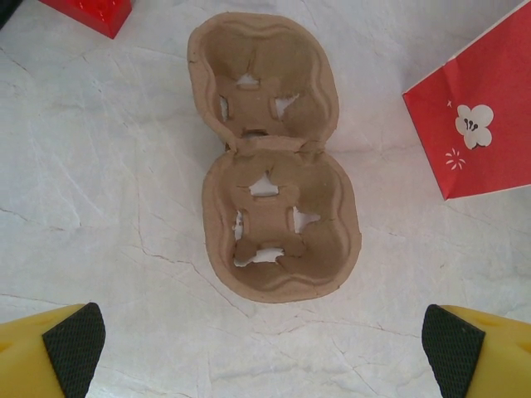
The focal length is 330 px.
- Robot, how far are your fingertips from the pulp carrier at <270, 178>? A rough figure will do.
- I estimate 17 cm.
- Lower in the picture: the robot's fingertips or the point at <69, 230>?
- In the picture, the robot's fingertips appear lower than the point at <69, 230>.
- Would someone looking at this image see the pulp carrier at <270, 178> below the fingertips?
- No.
